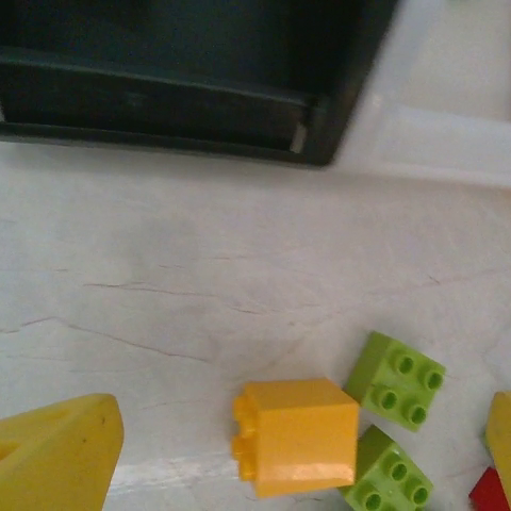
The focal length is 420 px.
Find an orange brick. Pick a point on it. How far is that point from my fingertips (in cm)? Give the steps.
Where the fingertips would meet: pixel (304, 415), depth ≈ 9.3 cm
Orange brick: pixel (291, 434), depth ≈ 14.9 cm
Forward = object depth - fingertip depth = 14.9 - 9.3 = 5.6 cm
Right of the fingertips ≈ -0.4 cm
Down from the fingertips ≈ 2.8 cm
Distance = √(forward² + right² + down²) = √(5.6² + (-0.4)² + 2.8²) = 6.3 cm
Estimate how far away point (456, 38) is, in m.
0.202
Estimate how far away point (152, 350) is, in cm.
16.3
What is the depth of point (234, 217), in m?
0.172
